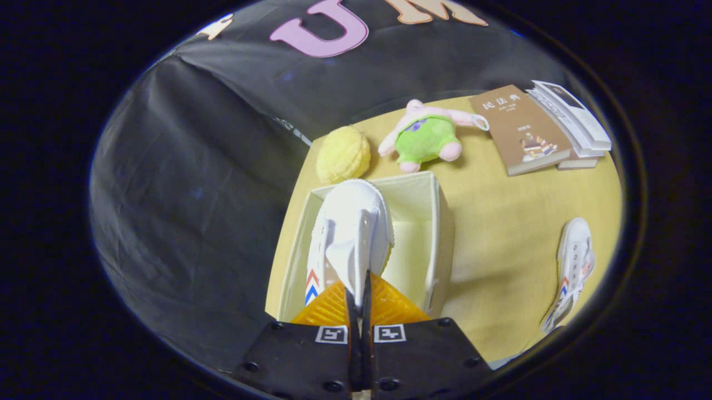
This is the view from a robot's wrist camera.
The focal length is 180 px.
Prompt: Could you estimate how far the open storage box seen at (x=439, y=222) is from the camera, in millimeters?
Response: The open storage box seen at (x=439, y=222) sits about 169 millimeters away.

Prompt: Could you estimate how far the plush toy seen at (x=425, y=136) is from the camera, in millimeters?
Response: The plush toy seen at (x=425, y=136) sits about 299 millimeters away.

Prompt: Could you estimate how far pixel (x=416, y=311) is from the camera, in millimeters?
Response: Pixel (x=416, y=311) sits about 84 millimeters away.

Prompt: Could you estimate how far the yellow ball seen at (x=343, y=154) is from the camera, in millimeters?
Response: The yellow ball seen at (x=343, y=154) sits about 430 millimeters away.

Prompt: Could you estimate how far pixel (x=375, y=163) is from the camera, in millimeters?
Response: Pixel (x=375, y=163) sits about 479 millimeters away.

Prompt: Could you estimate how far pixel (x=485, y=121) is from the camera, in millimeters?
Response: Pixel (x=485, y=121) sits about 286 millimeters away.

